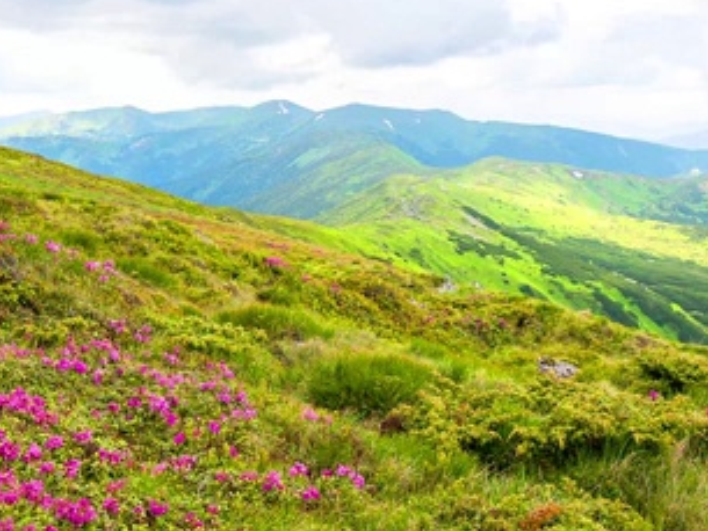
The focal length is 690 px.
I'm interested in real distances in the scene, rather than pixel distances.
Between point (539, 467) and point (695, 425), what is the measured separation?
2628 millimetres

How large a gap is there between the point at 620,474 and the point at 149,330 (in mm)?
7367

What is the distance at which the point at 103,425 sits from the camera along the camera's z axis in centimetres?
783

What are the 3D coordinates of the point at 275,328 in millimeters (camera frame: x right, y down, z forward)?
(-1448, 1187, 13805)

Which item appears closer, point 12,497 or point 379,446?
point 12,497

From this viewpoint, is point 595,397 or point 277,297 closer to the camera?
point 595,397

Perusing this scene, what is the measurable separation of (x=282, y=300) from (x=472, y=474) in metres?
11.4

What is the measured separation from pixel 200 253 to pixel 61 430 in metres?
13.6

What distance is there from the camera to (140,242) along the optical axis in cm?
1875

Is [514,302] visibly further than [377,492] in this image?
Yes

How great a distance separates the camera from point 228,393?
918cm

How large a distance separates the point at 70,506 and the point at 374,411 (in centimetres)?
509

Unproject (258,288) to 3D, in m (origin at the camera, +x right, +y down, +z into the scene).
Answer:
(-2.50, 0.60, 19.55)

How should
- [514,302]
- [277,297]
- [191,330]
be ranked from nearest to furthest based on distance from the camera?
[191,330]
[277,297]
[514,302]

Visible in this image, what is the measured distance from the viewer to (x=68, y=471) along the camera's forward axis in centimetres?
655

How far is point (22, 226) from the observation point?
50.7ft

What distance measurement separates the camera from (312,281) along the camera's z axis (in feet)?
73.6

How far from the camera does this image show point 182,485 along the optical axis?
6865mm

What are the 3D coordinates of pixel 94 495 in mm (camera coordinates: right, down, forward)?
(-2094, 1875, 6176)

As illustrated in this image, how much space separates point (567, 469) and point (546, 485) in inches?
40.6

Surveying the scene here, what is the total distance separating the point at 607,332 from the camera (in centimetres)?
2784

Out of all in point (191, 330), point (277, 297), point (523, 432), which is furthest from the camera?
point (277, 297)

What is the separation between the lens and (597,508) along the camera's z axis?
23.5 feet
